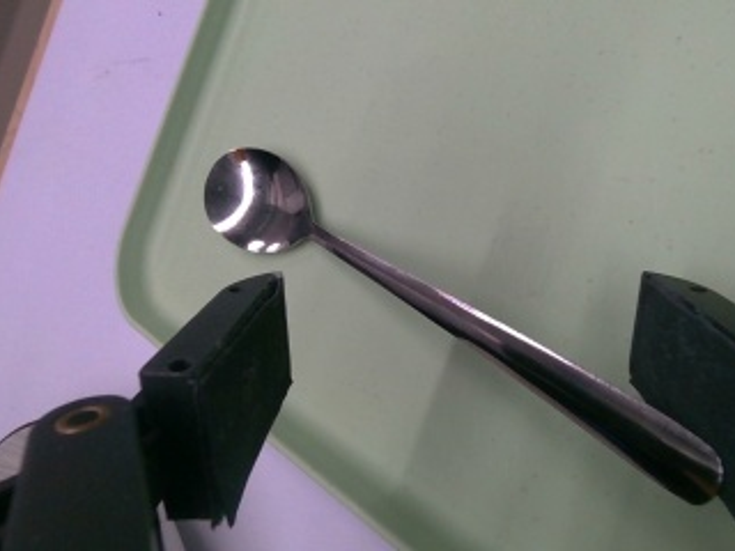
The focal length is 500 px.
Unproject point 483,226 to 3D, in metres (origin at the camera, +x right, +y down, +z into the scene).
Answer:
(0.032, -0.014, 0.135)

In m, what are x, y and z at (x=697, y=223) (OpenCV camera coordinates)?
(0.073, -0.011, 0.104)

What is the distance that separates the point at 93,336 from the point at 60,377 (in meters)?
0.033

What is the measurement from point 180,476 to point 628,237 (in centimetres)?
10.3

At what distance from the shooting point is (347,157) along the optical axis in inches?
6.67

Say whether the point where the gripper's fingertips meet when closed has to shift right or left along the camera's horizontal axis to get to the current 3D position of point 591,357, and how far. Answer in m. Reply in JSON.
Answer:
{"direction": "right", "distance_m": 0.033}

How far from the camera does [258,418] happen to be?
8.8 centimetres

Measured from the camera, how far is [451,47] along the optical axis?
0.498ft

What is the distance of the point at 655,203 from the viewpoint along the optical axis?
0.360ft

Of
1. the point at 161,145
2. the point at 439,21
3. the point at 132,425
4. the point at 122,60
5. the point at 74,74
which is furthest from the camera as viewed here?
the point at 74,74

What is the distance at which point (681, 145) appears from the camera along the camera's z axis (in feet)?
0.356

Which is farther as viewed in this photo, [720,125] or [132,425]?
[720,125]

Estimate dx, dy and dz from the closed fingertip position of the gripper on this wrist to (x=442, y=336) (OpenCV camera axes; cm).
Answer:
(0.1, 1.1, 2.6)

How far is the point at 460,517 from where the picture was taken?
0.126 metres

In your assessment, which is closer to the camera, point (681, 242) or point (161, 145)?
point (681, 242)

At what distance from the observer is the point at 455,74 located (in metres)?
0.149

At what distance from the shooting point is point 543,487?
11.5 cm

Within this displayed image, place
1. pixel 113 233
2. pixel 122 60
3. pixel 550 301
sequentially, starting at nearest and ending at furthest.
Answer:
pixel 550 301, pixel 113 233, pixel 122 60

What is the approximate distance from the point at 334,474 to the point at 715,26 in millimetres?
150

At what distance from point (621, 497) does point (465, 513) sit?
0.039 metres

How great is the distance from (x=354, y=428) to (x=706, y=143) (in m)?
0.118

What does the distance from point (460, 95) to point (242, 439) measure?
0.114 meters

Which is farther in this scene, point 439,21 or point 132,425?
point 439,21

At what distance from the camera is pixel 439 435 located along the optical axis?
5.24 inches

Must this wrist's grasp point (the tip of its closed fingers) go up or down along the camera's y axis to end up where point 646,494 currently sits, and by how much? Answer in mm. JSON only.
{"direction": "down", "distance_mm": 41}

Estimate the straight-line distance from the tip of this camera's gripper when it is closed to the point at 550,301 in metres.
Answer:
0.028

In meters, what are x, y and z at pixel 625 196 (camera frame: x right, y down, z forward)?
(0.062, -0.019, 0.114)
